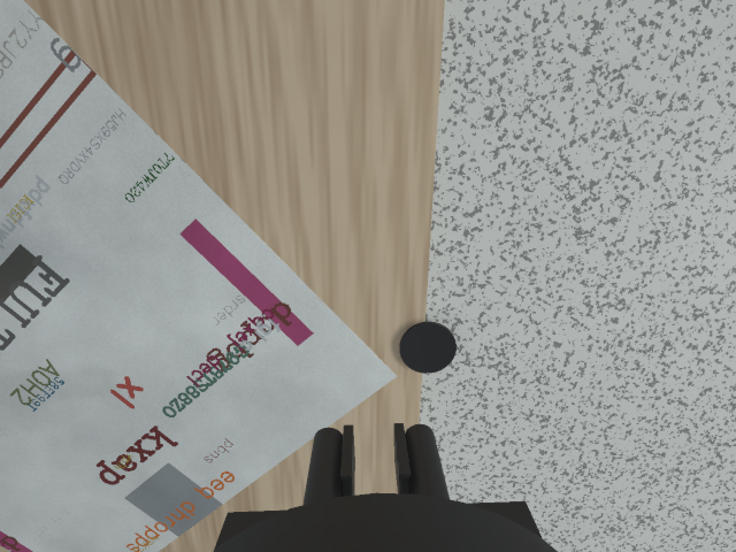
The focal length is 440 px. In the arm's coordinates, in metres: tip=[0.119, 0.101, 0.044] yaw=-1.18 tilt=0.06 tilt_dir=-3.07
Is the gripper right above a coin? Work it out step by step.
Coin: at (428, 347)
Going straight down, the gripper lands at: (372, 323)
Gap right in the image ≈ 0.022 m
Gap up in the image ≈ -0.010 m
Image right, in the arm's axes = (cos(yaw), sin(yaw)) = (cos(-1.18), sin(-1.18)) = (0.381, -0.925)
Image up, in the arm's axes = (-sin(yaw), cos(yaw)) = (0.925, 0.381)
Move = gap right × image right + gap up × image up = 0.022 × (0.381, -0.925) + (-0.010) × (0.925, 0.381) = (-0.001, -0.024) m
Target = tip + move = (0.119, 0.101) + (-0.001, -0.024) = (0.118, 0.077) m
Distance to move = √((-0.001)² + (-0.024)²) = 0.024 m
Lined up (within 0.02 m)? 0.024 ≥ 0.02, so no
